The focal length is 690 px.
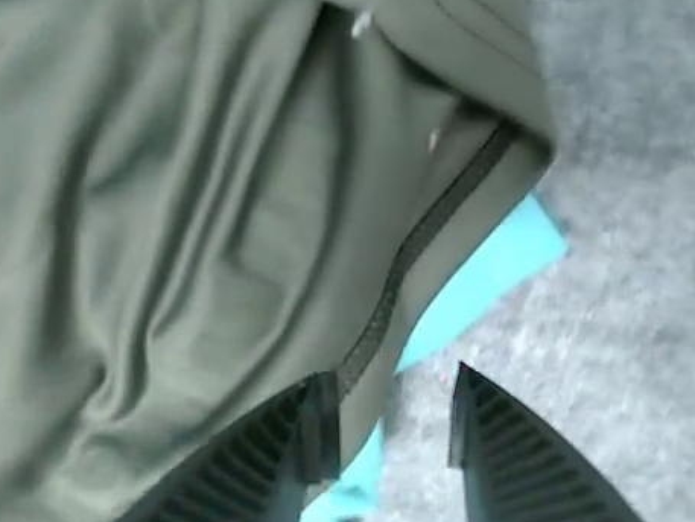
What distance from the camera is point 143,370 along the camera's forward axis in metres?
0.150

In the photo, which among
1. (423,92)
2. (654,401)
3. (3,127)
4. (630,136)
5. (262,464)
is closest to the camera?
(262,464)

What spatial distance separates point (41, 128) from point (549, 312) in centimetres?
13.1

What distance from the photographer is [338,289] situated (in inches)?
5.57

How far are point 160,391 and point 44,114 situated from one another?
2.44 inches

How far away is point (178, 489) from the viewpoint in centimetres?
9.6

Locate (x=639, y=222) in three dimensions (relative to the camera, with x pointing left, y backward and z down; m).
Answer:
(-0.076, -0.177, -0.010)

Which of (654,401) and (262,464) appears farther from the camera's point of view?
(654,401)

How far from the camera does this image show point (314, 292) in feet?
0.468

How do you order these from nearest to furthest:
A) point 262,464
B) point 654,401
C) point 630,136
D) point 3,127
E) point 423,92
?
1. point 262,464
2. point 3,127
3. point 423,92
4. point 630,136
5. point 654,401

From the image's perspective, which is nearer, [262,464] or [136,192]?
[262,464]

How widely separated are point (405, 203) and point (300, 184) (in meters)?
0.023

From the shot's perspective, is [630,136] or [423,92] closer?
[423,92]

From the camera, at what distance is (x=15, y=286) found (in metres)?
0.134

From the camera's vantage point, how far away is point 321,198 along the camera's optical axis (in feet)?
0.478

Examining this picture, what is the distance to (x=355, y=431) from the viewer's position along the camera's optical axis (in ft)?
0.529

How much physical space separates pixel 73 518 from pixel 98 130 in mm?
95

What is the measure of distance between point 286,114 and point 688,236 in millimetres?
110

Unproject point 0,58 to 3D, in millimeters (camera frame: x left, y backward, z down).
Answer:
(61, -126, -36)

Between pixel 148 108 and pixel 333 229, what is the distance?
43mm

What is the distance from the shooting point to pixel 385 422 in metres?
0.199

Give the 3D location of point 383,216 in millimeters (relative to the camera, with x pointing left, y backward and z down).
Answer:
(-8, -141, -9)

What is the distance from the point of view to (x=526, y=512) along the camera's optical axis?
0.091 m
